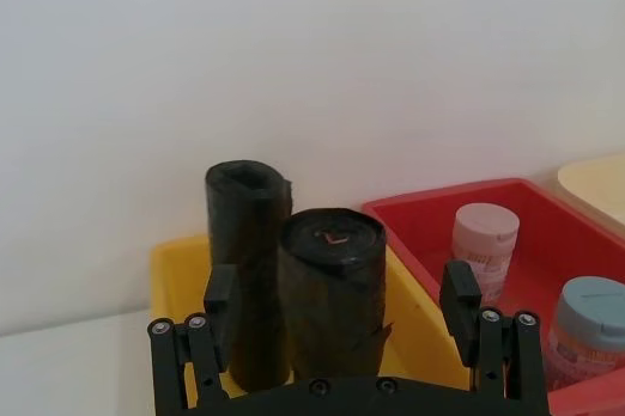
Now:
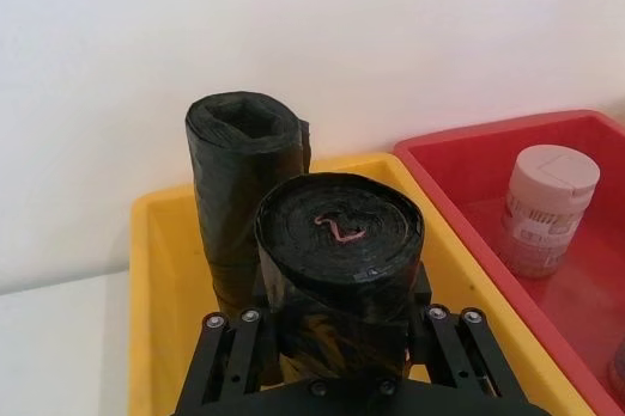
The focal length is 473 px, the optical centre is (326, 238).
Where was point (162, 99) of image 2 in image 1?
[178, 168]
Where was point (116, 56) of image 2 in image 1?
[147, 136]
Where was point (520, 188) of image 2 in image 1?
[459, 236]
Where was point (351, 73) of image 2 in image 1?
[325, 149]
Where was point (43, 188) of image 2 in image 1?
[78, 237]
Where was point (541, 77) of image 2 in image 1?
[477, 152]
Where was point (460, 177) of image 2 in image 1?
[417, 232]
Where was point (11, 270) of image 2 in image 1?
[41, 308]
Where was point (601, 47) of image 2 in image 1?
[522, 129]
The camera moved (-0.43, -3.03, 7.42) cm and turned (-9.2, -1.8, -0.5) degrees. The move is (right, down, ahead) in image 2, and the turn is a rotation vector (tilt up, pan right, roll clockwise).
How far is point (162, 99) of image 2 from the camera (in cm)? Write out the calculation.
Match in image 1: (178, 168)
Lens distortion: small
Corrected for the turn = (178, 168) rotated by (9.2, 1.8, 0.5) degrees = (190, 88)
Disparity in x = 190 - 162 = 28 px
Pixels from centre = 190 - 326 = -136 px
Depth = (focal length * move right - pixels from centre * move ahead) / disparity = (473 * (-0.43) - (-136) * 7.42) / 28 = (-203.39 - (-1009.12)) / 28 = 805.73 / 28 = 28.8 cm
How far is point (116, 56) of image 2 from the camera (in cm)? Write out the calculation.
Match in image 1: (147, 136)
Lens distortion: small
Corrected for the turn = (147, 136) rotated by (9.2, 1.8, 0.5) degrees = (157, 53)
Disparity in x = 157 - 116 = 41 px
Pixels from centre = 157 - 326 = -169 px
Depth = (focal length * move right - pixels from centre * move ahead) / disparity = (473 * (-0.43) - (-169) * 7.42) / 41 = (-203.39 - (-1253.98)) / 41 = 1050.59 / 41 = 25.6 cm
